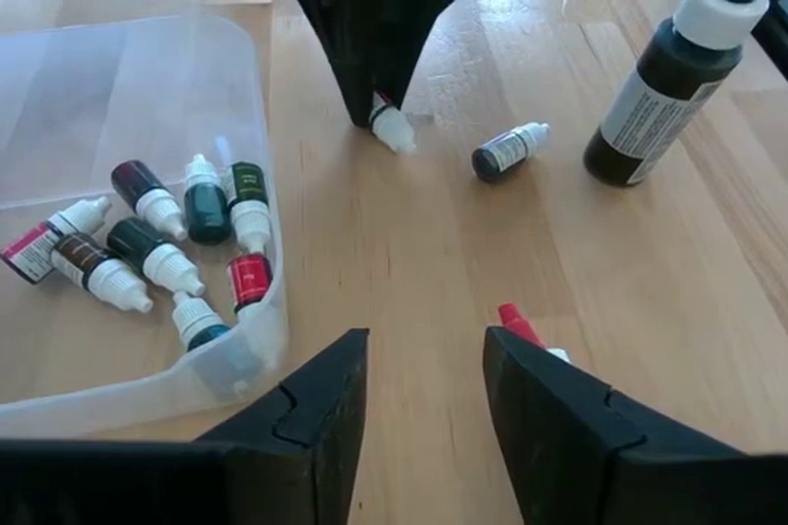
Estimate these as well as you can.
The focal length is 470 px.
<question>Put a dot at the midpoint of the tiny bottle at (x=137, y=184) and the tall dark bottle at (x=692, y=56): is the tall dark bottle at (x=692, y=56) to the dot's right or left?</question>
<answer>right</answer>
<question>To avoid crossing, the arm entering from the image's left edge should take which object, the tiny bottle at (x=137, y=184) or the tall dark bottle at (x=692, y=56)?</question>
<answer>the tiny bottle</answer>
